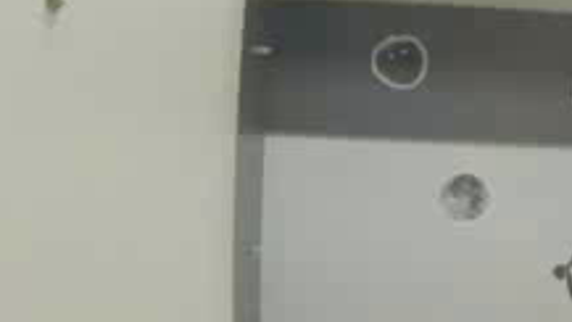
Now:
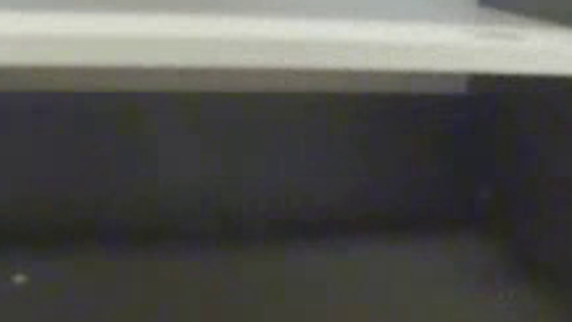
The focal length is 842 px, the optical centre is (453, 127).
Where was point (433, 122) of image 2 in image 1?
out of view
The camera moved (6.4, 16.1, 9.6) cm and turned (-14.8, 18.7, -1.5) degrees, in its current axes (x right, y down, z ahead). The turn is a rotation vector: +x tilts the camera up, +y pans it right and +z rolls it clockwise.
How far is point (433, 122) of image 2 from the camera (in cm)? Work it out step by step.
Match in image 1: out of view, so can't triangulate
Estimated depth: about 70.3 cm
